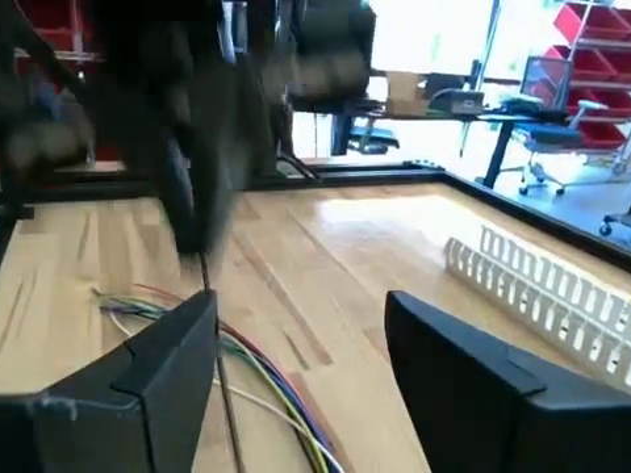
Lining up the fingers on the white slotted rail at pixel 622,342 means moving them 27 cm right and 14 cm down.
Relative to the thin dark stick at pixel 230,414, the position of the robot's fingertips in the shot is higher.
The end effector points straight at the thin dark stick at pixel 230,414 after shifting 3 cm left and 16 cm down.
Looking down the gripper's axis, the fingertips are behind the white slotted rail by 18 cm.
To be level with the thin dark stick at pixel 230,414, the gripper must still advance 14 cm.
